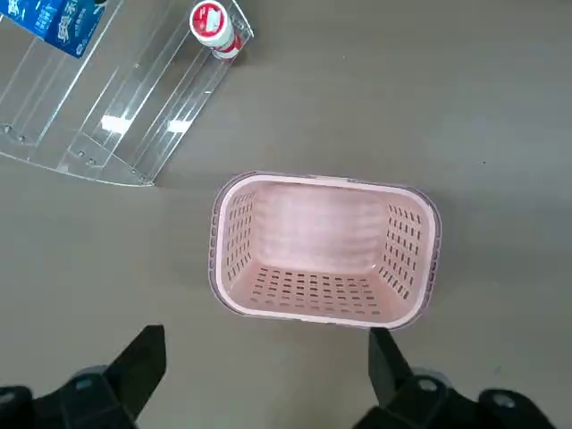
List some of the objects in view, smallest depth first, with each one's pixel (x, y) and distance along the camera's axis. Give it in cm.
- white bottle: [211, 24], 47.1 cm
- clear acrylic rack: [116, 113], 60.9 cm
- pink plastic basket: [336, 250], 63.0 cm

